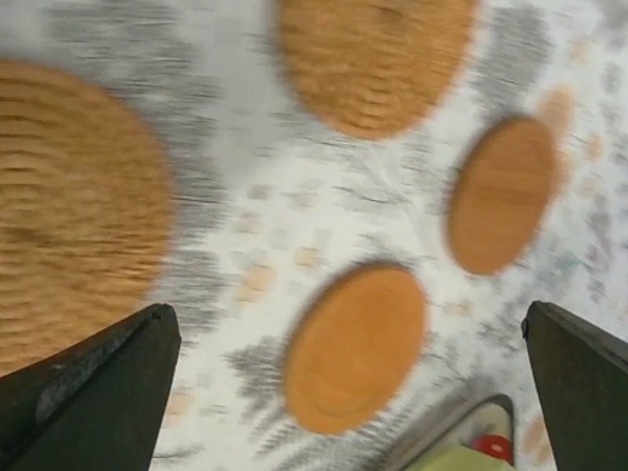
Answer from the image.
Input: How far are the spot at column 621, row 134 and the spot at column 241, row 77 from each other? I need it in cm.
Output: 29.4 cm
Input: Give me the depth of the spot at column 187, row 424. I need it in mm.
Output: 257 mm
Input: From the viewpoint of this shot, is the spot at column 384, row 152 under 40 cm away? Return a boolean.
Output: true
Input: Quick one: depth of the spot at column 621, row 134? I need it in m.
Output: 0.400 m
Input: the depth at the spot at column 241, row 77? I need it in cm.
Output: 21.8 cm
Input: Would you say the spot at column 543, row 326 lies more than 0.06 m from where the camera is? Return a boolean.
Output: true
